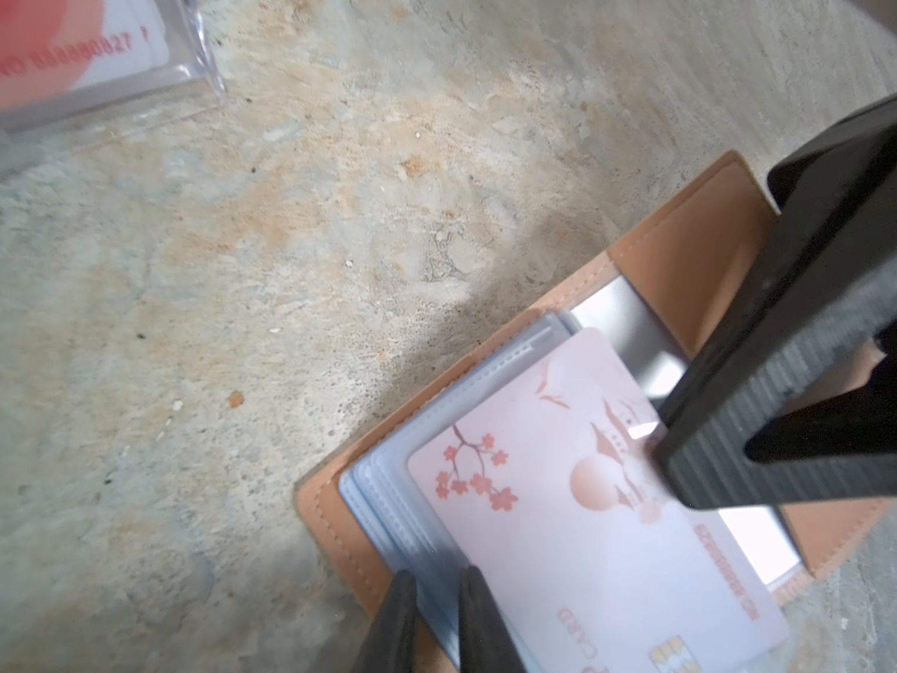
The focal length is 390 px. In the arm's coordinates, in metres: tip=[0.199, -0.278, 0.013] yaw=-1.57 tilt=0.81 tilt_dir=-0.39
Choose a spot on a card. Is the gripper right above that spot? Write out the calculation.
Card: at (590, 538)
Going straight down, the gripper lands at: (438, 581)
Error right in the picture ≈ 0.029 m
Error up in the picture ≈ 0.010 m
Picture right, in the arm's axes = (cos(yaw), sin(yaw)) = (cos(-1.57), sin(-1.57)) = (0.001, -1.000)
Picture up, in the arm's axes = (-sin(yaw), cos(yaw)) = (1.000, 0.001)
Move = error right · picture right + error up · picture up = 0.029 · (0.001, -1.000) + 0.010 · (1.000, 0.001) = (0.010, -0.029) m
Goal = tip + move = (0.199, -0.278) + (0.010, -0.029) = (0.209, -0.307) m
Length of the move = √(0.010² + (-0.029)²) = 0.031 m
Lined up (within 0.02 m)? 0.031 ≥ 0.02, so no
